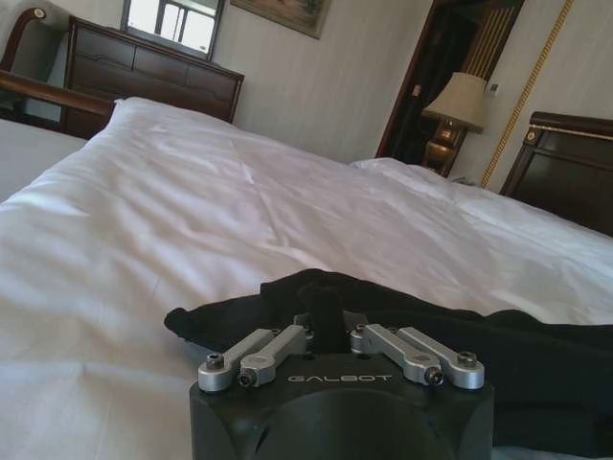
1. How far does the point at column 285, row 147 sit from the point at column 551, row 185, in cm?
159.9 cm
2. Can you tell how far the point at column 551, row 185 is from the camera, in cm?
208.4 cm
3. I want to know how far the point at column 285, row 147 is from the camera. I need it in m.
1.364 m
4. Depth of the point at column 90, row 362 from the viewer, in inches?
8.1 in
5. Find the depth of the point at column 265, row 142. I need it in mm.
1330 mm
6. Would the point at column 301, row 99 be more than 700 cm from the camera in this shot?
no
